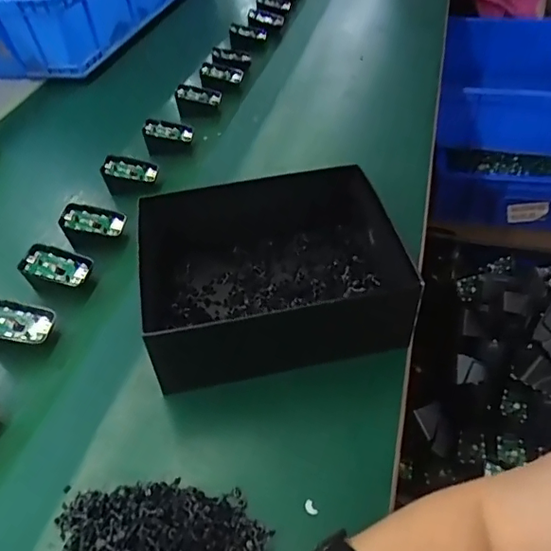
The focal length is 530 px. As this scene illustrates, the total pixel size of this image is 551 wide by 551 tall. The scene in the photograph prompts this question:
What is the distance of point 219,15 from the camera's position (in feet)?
3.211

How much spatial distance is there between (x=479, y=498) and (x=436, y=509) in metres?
0.028

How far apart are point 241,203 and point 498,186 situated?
0.653 m

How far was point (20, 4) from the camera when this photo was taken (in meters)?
0.791

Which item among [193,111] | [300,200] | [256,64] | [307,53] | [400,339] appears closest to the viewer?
[400,339]

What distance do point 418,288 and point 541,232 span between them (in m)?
0.761

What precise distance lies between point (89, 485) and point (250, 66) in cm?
66.2

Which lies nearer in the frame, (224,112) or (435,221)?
(224,112)

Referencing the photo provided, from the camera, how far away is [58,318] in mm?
550

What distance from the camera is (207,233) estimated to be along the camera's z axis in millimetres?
569

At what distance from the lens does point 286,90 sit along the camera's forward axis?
3.539 feet

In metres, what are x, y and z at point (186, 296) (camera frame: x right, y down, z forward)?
(-0.090, 0.022, 0.540)

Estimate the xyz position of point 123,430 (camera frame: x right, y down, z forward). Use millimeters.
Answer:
(-129, 131, 453)

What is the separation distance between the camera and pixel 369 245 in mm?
541

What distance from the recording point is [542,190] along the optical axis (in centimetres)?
99.1

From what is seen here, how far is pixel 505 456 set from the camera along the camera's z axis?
24.58 inches

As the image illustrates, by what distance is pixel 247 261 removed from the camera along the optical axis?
571mm

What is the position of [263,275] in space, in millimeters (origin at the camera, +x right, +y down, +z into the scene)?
(-12, 0, 555)

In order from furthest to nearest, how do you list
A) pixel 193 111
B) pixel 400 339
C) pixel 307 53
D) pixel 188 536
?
pixel 307 53, pixel 193 111, pixel 400 339, pixel 188 536

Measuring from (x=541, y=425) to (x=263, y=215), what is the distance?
1.364 ft

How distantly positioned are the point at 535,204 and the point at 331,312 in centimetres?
75.5

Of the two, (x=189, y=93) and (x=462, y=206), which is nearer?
(x=189, y=93)
